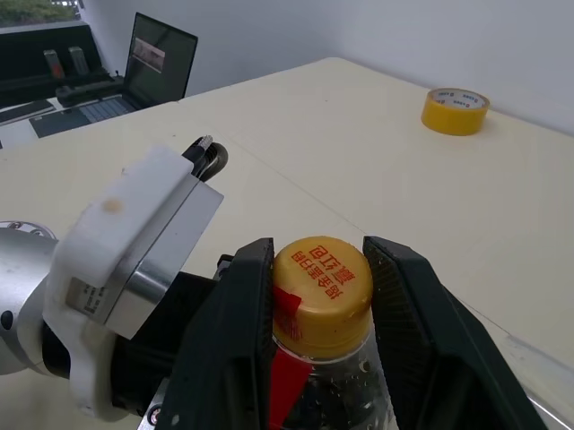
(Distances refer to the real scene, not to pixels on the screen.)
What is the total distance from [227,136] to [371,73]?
359mm

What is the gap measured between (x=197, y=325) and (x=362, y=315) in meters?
0.042

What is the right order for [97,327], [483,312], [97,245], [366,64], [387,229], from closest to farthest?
[97,245], [97,327], [483,312], [387,229], [366,64]

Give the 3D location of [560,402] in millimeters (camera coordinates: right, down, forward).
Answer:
(184, 124, 232)

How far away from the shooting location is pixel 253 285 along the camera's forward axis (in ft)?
0.230

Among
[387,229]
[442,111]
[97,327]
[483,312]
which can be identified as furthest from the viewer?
[442,111]

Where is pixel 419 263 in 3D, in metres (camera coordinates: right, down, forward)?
(0.029, 0.010, 0.076)

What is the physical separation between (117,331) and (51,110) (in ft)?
3.142

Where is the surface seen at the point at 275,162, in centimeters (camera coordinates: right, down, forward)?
(-0.8, -6.7, 44.9)

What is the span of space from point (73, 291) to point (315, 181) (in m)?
0.350

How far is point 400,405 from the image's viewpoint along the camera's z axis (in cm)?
7.1

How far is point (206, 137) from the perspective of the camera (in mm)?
127

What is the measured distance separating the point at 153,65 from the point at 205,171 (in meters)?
0.831

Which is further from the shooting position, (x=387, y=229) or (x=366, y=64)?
(x=366, y=64)

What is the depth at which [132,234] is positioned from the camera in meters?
0.083

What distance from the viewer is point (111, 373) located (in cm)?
12.3

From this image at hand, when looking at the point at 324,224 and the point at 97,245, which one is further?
the point at 324,224

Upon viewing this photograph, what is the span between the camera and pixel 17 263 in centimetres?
13.9

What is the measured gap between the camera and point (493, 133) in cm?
50.6

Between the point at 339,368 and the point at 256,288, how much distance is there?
5.2 centimetres

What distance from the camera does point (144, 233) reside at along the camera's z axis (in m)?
0.087

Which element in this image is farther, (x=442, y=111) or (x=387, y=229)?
(x=442, y=111)

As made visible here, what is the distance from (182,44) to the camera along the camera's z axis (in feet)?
2.540
